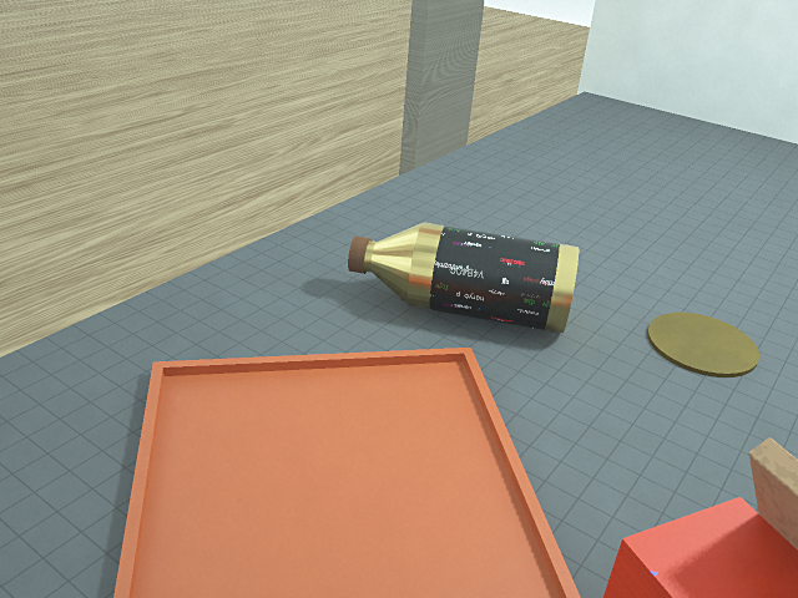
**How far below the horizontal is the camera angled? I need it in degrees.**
32

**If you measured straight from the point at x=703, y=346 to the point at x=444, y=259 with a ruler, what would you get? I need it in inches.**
8.7

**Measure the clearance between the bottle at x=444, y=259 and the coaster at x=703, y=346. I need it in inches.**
2.7

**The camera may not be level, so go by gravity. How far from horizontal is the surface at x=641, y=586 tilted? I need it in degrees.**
90

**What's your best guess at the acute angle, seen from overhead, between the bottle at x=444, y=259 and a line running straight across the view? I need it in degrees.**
12

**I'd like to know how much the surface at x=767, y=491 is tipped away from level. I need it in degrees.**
60

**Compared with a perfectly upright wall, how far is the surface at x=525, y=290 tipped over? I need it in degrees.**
18

